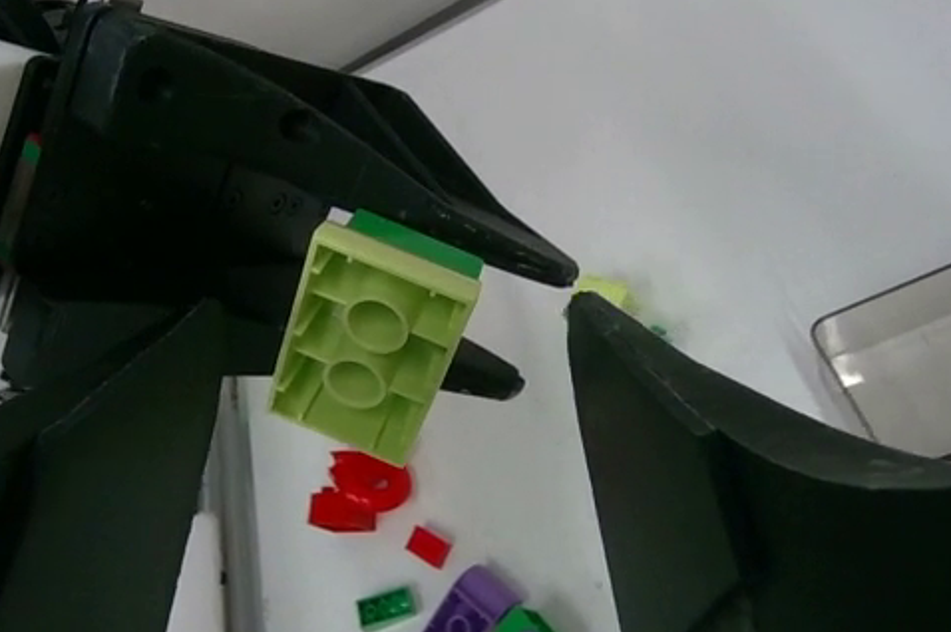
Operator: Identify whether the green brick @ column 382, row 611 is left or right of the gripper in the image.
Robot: left
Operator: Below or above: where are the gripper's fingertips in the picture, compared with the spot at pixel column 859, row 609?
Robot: above
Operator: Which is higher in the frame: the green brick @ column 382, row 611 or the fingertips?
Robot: the fingertips
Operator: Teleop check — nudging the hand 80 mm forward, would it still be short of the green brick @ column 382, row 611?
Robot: no
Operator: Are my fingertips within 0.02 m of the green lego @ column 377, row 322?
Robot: yes
